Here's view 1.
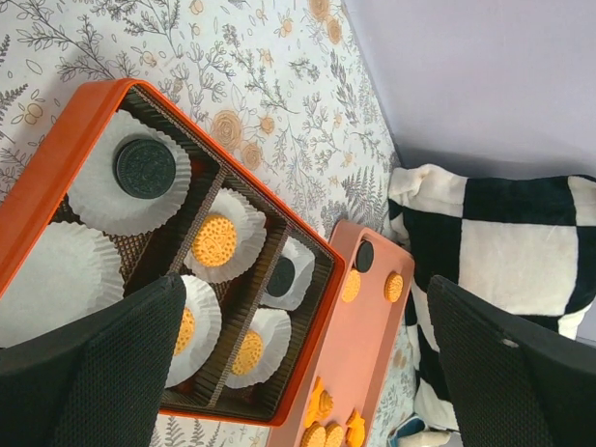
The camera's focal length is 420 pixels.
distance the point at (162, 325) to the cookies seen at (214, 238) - 26.0 centimetres
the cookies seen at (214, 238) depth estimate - 38.5 centimetres
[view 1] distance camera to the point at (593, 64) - 44.1 centimetres
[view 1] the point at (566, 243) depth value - 56.3 centimetres
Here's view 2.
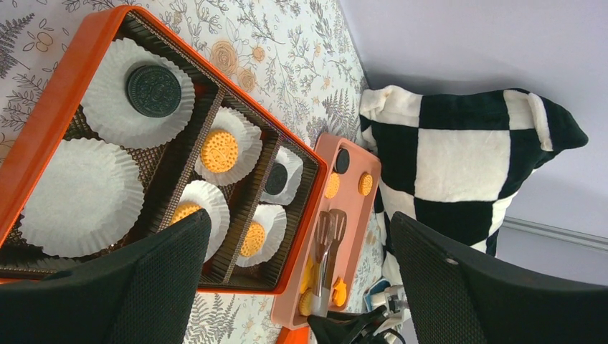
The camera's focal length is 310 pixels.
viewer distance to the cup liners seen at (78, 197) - 24.7 centimetres
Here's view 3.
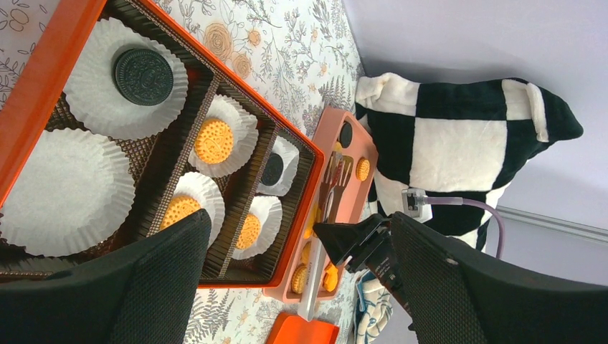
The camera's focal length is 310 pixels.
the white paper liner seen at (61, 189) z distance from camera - 22.8 centimetres
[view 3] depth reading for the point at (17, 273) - 19.4 centimetres
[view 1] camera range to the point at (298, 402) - 51.2 centimetres
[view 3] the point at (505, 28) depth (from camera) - 46.0 centimetres
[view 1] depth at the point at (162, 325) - 12.7 centimetres
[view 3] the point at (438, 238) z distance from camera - 10.3 centimetres
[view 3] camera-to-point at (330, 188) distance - 51.4 centimetres
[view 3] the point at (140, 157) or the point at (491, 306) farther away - the point at (140, 157)
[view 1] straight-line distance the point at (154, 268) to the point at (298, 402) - 28.9 centimetres
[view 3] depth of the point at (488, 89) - 54.1 centimetres
